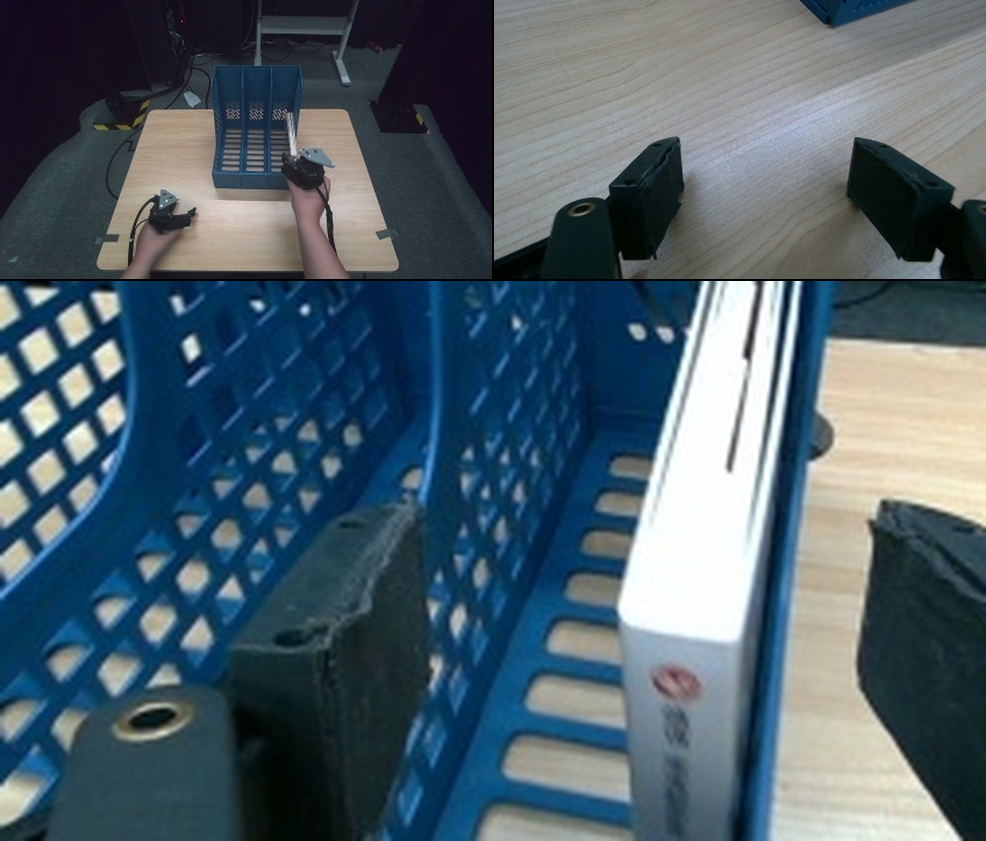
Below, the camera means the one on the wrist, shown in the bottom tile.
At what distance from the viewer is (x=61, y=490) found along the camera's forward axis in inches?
12.26

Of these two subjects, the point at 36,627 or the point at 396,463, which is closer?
the point at 36,627

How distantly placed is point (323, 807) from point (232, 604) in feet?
0.77

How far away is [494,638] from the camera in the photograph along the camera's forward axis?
0.873 ft

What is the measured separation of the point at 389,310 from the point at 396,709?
27.5 centimetres

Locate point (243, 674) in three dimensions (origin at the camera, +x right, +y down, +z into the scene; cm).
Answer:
(-2.1, 1.0, 7.5)

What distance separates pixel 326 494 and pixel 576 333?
4.30 inches

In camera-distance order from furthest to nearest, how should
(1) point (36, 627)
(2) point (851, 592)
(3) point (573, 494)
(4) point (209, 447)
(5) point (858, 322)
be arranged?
(5) point (858, 322)
(3) point (573, 494)
(2) point (851, 592)
(4) point (209, 447)
(1) point (36, 627)

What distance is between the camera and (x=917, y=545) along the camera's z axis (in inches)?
3.45

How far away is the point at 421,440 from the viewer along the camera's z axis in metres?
0.36

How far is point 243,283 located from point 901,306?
5.486 feet

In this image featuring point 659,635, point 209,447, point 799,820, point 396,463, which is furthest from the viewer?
point 396,463

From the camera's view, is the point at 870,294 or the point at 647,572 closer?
the point at 647,572

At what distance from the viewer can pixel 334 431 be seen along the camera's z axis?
0.32 meters

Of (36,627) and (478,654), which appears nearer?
(36,627)

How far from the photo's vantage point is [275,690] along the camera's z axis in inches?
2.93

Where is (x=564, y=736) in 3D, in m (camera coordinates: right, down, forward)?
(0.022, 0.052, 0.253)

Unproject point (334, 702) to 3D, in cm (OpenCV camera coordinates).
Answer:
(-1.3, 1.2, 7.5)

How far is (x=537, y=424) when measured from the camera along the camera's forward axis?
27.4 centimetres

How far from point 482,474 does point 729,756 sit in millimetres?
127

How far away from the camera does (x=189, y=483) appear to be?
0.25 metres

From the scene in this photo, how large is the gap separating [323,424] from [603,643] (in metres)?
0.13

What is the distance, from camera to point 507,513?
0.26 meters
